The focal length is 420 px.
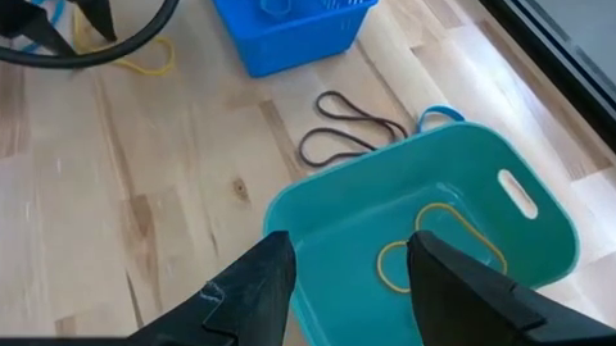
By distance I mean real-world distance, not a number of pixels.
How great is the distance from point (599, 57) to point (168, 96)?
1.75 metres

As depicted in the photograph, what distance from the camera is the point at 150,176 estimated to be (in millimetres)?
292

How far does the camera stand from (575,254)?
0.680 feet

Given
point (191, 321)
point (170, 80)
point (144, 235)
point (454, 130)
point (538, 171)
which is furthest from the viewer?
point (170, 80)

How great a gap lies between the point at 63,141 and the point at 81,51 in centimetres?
9.0

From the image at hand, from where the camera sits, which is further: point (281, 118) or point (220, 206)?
point (281, 118)

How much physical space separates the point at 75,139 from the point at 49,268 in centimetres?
9.7

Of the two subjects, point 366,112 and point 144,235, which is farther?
point 366,112

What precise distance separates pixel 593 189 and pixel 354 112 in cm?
18.4

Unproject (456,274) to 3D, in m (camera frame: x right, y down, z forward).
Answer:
(0.028, 0.019, 0.078)

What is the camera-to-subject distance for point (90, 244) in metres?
0.27

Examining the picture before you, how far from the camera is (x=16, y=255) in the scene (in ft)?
0.86

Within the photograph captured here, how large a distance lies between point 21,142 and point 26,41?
9.3 centimetres

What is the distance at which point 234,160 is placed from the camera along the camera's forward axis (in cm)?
30.0

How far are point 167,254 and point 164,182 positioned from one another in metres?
0.05

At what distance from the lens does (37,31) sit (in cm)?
28.4

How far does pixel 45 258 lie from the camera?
26.1cm

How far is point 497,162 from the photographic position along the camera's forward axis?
25.1 centimetres

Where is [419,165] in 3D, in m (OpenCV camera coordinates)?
(0.071, -0.004, 0.264)

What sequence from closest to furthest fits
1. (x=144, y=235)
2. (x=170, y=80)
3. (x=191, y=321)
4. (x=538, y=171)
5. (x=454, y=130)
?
(x=191, y=321) < (x=454, y=130) < (x=144, y=235) < (x=538, y=171) < (x=170, y=80)

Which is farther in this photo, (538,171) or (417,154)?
(538,171)

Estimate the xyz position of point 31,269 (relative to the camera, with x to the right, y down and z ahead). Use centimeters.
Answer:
(-17.0, 6.0, 25.7)

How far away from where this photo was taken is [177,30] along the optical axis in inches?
14.41
